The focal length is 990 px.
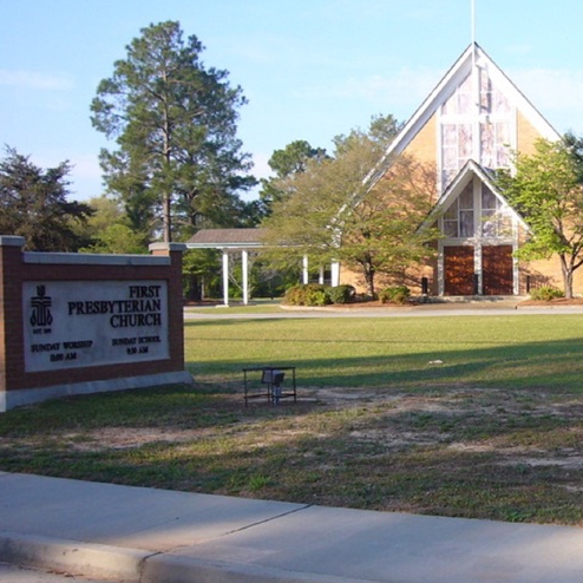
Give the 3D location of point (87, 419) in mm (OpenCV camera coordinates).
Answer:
(-2687, 1690, 13077)

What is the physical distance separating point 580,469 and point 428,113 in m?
44.8

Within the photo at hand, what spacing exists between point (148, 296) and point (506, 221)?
1463 inches

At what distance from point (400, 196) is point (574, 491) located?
4312 centimetres

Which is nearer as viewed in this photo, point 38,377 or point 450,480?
point 450,480

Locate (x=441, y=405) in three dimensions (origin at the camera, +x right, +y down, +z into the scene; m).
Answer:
(2.02, 1.53, 13.24)

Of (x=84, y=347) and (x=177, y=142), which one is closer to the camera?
(x=84, y=347)

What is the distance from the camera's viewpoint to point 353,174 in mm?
50464

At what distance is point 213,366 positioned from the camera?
20.1m

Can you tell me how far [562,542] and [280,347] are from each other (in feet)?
58.5

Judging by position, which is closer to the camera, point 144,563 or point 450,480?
point 144,563

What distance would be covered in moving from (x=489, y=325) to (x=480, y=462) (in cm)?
2204

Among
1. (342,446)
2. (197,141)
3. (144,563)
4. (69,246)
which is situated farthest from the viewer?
(197,141)

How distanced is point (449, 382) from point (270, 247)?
36.6 meters

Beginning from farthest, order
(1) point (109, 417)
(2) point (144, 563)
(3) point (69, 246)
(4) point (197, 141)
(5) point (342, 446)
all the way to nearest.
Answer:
(4) point (197, 141), (3) point (69, 246), (1) point (109, 417), (5) point (342, 446), (2) point (144, 563)

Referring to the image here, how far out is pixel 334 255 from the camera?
5010 cm

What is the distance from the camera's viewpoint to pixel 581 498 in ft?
26.2

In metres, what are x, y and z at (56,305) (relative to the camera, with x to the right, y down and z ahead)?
(-3.55, 0.21, 14.99)

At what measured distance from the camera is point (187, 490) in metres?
8.96

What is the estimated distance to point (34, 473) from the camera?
389 inches

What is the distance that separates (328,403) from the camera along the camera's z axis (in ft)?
45.7

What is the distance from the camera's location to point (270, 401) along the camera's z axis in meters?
13.9

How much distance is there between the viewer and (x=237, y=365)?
2008 centimetres
